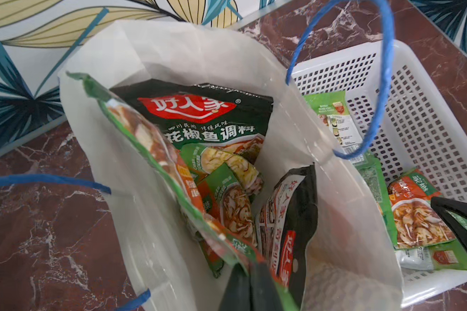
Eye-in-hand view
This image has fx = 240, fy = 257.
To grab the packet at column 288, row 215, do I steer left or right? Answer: right
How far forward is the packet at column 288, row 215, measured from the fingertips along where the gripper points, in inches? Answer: around 4.3 in
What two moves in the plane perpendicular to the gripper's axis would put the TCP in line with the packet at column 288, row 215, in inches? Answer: right 1.5 in / down 3.0 in
